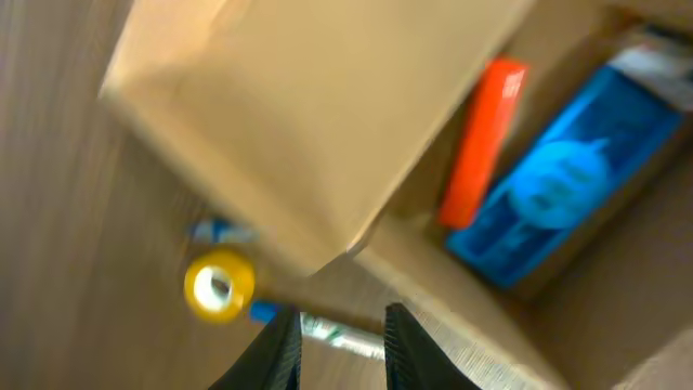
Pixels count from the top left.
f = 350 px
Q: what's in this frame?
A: An open cardboard box with a red item and a blue package inside sits on a brown surface, with a yellow ring-shaped roll and a blue-capped marker beside it and dark gripper tips at the bottom edge.
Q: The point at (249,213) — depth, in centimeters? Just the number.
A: 16.0
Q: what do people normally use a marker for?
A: It's used for writing or drawing.
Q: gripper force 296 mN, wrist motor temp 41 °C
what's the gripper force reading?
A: The gripper force is 296 mN.
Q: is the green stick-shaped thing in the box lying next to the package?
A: Yes, but it's red, not green.
